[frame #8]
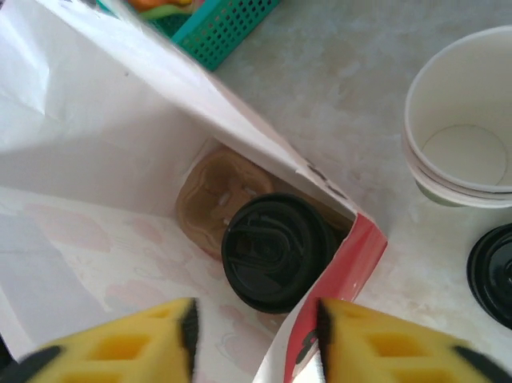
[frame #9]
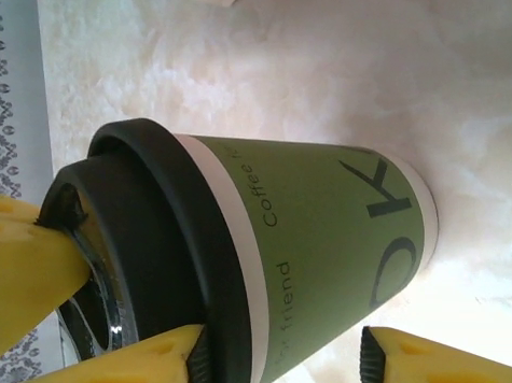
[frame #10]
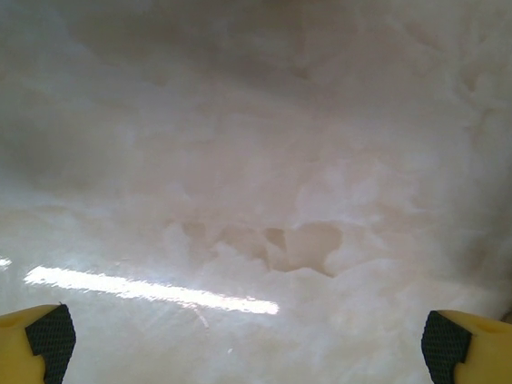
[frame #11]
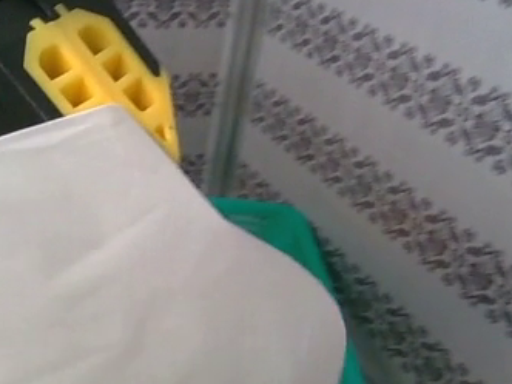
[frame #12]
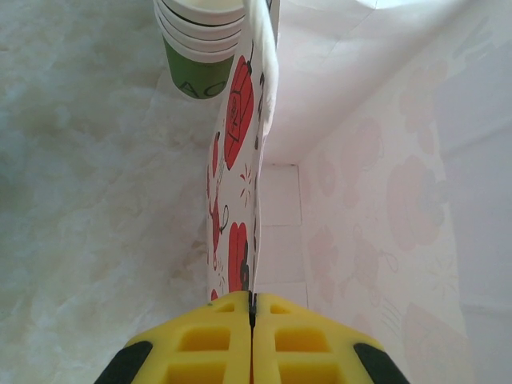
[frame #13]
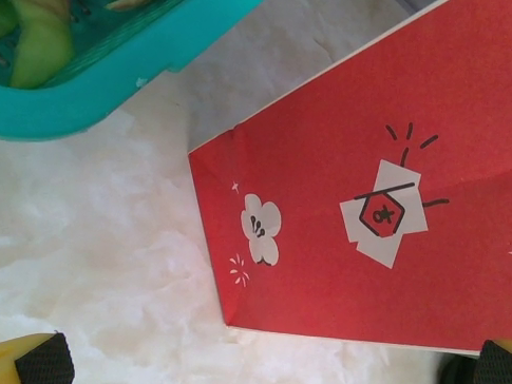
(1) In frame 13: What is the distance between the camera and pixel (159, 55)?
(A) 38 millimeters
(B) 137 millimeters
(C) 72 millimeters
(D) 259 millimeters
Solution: (B) 137 millimeters
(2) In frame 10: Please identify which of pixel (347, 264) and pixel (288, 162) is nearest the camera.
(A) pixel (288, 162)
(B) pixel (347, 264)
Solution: (A) pixel (288, 162)
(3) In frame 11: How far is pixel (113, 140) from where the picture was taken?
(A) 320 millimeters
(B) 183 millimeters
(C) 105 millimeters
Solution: (B) 183 millimeters
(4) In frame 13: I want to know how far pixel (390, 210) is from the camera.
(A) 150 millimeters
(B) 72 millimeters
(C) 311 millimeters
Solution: (A) 150 millimeters
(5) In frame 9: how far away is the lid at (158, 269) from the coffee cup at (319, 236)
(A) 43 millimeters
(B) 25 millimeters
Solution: (A) 43 millimeters
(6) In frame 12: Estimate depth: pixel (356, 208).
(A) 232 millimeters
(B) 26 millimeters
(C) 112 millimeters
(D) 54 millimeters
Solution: (A) 232 millimeters
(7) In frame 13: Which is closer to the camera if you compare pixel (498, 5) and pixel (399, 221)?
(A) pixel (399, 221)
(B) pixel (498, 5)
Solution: (B) pixel (498, 5)
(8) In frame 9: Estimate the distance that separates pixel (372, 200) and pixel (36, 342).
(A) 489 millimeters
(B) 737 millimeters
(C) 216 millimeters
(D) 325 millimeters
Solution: (B) 737 millimeters
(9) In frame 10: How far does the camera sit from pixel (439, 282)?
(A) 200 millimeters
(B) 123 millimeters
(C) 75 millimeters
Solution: (A) 200 millimeters
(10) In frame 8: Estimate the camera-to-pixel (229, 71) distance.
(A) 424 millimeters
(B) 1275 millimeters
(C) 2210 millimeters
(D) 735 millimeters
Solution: (A) 424 millimeters
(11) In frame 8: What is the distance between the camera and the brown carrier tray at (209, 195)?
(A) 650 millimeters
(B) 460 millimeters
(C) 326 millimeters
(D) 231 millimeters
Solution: (C) 326 millimeters
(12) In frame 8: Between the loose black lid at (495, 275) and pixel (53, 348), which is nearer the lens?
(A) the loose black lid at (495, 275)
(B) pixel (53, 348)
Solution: (B) pixel (53, 348)
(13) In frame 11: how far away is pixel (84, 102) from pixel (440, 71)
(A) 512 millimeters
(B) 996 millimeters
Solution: (A) 512 millimeters
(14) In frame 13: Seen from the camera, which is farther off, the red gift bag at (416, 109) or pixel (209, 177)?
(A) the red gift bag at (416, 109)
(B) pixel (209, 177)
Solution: (B) pixel (209, 177)
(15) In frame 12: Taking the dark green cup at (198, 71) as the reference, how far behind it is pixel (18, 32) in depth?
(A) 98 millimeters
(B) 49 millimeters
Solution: (B) 49 millimeters
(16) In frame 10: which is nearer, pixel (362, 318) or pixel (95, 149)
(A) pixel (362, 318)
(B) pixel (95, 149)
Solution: (B) pixel (95, 149)
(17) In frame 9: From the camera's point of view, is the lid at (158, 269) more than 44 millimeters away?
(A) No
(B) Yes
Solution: (B) Yes
